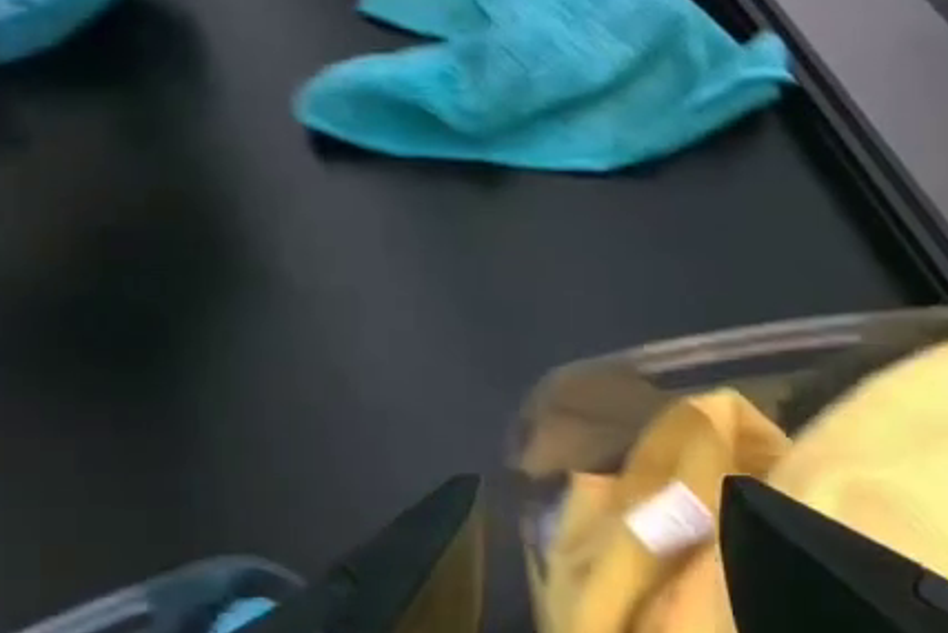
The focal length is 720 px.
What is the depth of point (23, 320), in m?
0.328
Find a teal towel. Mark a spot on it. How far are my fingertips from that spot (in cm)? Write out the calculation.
Where the fingertips would meet: at (610, 502), depth ≈ 10.9 cm
Teal towel: at (585, 74), depth ≈ 35.3 cm
Forward = object depth − fingertip depth = 35.3 − 10.9 = 24.4 cm
Right of the fingertips ≈ 1.1 cm
Down from the fingertips ≈ -16.8 cm
Straight-line distance = √(forward² + right² + down²) = √(24.4² + 1.1² + (-16.8)²) = 29.6 cm
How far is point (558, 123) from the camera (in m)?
0.362
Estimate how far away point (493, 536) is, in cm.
30.0
